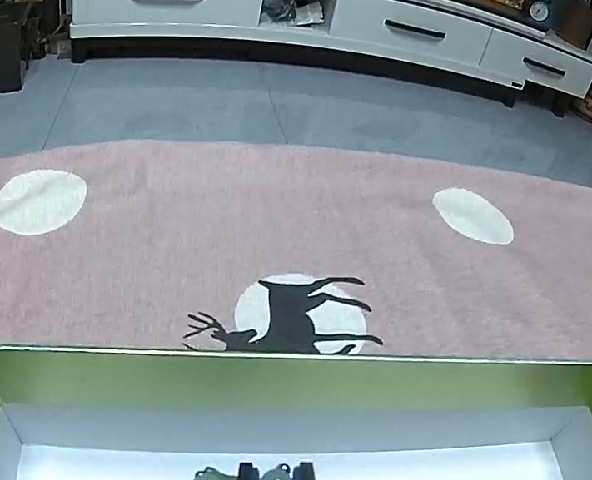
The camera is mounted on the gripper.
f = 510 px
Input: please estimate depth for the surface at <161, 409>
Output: 17.6cm
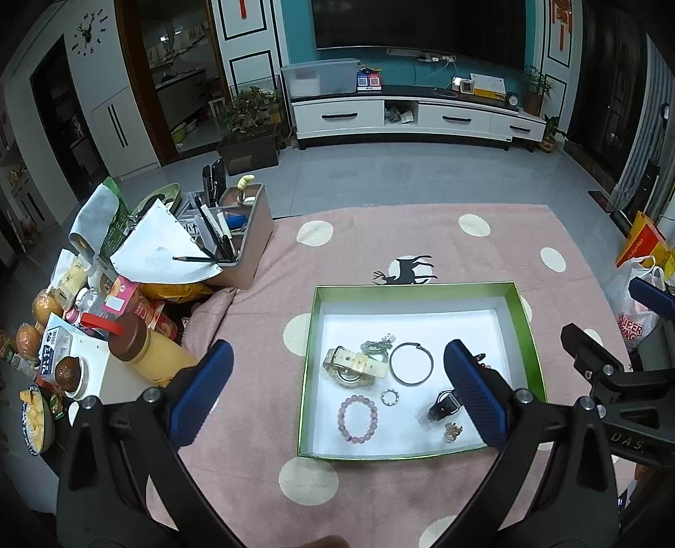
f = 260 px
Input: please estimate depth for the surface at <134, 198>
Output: 167.2cm
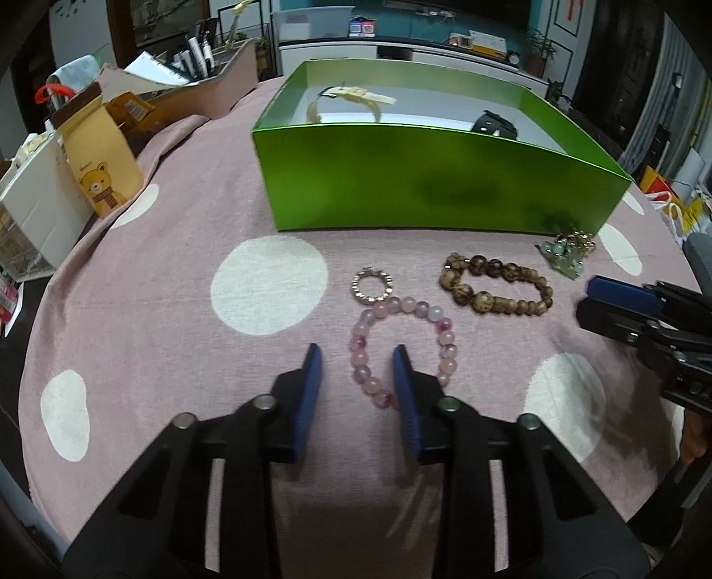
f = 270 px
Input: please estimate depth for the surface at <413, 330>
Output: 13.7cm
